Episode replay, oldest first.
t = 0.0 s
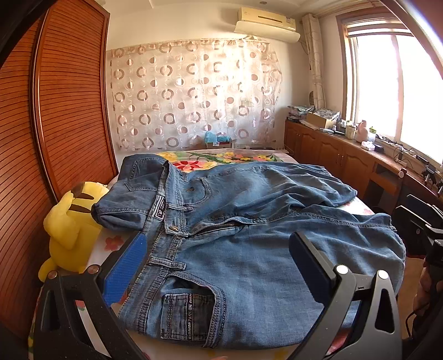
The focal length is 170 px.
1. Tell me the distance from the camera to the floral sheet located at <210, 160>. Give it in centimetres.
130.6 cm
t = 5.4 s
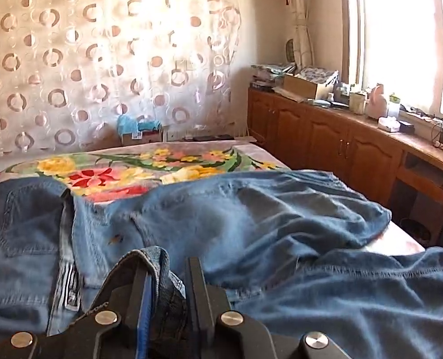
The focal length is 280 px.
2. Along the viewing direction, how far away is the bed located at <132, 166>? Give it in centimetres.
121.2 cm
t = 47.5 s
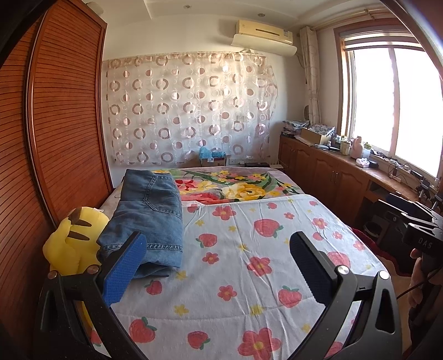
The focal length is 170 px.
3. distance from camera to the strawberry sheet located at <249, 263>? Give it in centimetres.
32.6 cm
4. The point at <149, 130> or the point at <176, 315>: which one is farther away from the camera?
the point at <149, 130>
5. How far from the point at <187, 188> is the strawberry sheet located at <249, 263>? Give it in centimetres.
90.2 cm
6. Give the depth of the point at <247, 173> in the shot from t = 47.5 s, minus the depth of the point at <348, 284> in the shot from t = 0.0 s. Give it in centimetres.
145.7 cm
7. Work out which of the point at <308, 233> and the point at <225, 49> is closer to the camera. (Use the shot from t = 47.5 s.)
the point at <308, 233>
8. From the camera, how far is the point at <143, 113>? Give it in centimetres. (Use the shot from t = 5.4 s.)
198.9 cm
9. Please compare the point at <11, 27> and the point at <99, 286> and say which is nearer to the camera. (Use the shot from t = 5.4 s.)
the point at <99, 286>
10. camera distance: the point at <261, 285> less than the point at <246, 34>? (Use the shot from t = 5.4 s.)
yes
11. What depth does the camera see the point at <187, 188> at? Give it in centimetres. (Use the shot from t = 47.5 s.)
117.4 cm
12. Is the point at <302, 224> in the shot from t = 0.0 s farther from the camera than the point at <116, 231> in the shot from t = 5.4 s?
no
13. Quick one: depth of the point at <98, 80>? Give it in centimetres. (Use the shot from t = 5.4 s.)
174.3 cm
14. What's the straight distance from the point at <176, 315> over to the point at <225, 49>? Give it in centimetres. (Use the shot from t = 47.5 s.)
232.1 cm
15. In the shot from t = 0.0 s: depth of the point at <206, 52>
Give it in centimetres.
156.2 cm
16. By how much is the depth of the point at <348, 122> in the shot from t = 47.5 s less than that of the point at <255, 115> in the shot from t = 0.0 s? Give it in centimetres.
58.4 cm
